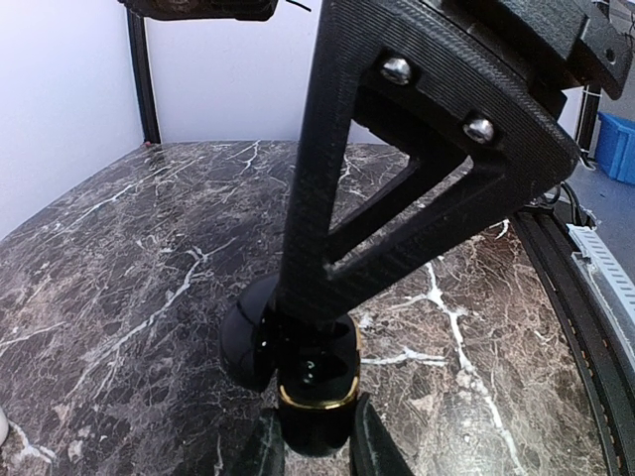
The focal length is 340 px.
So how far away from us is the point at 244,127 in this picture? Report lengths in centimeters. around 73.2 centimeters
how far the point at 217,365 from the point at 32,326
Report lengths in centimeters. around 19.6 centimeters
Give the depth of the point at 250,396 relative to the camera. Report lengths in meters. around 0.197 meters
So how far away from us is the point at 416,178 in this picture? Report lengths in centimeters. around 12.3 centimeters
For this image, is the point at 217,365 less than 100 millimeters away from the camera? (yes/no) no
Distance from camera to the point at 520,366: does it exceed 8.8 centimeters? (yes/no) yes
